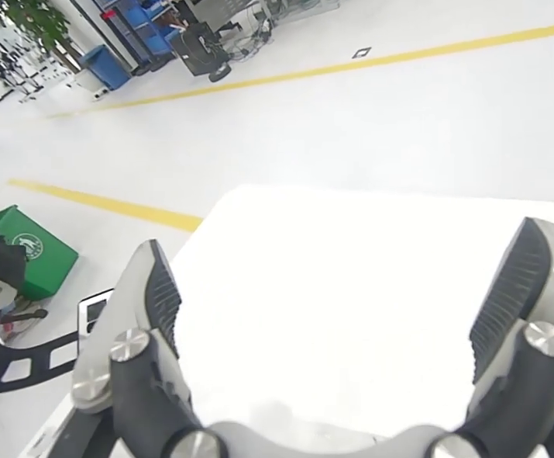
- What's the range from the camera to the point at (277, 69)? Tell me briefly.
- I'd estimate 115.5 inches.
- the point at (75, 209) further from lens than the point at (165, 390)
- Yes
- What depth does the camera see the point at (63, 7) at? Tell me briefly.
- Its depth is about 183.1 inches.
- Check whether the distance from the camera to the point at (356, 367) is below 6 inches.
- No
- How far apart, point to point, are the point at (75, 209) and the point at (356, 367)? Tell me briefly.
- 121.5 inches
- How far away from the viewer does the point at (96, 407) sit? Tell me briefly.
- Its depth is about 3.2 inches.
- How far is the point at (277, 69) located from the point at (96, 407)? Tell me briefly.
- Around 125.2 inches, point to point.
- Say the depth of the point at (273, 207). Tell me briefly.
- The depth is 24.7 inches.
